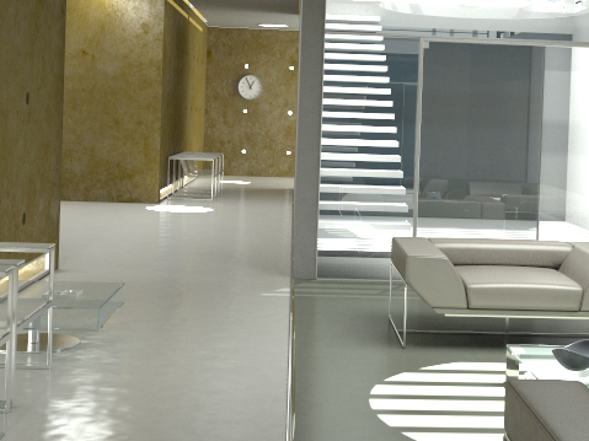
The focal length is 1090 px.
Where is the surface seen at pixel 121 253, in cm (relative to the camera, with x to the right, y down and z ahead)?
(-167, 31, 1073)

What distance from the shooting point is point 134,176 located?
16472 mm

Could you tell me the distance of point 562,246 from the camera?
738 cm

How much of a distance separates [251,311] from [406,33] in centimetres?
292

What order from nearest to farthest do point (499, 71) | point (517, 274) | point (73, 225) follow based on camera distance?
point (517, 274)
point (499, 71)
point (73, 225)

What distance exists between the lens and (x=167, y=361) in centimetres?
621

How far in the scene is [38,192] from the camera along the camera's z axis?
28.7 feet

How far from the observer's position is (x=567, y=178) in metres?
9.28

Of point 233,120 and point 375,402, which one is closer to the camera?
point 375,402

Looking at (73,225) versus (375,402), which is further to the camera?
(73,225)

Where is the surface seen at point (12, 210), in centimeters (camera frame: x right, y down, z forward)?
(-201, -8, 799)

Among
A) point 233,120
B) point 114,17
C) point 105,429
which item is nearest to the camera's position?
point 105,429

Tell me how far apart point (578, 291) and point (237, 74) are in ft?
59.8

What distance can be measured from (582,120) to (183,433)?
18.3 ft

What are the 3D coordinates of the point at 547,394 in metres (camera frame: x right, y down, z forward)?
(0.77, 0.53, 3.30)

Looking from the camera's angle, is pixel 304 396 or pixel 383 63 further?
pixel 383 63

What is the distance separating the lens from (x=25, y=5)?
26.3 ft

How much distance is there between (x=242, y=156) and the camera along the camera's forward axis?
80.0 ft

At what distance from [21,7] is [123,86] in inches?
332

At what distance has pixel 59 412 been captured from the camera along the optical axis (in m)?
5.16

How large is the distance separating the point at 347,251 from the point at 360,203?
16.8 inches

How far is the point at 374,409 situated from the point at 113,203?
11559 millimetres

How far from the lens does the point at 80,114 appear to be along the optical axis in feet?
53.8
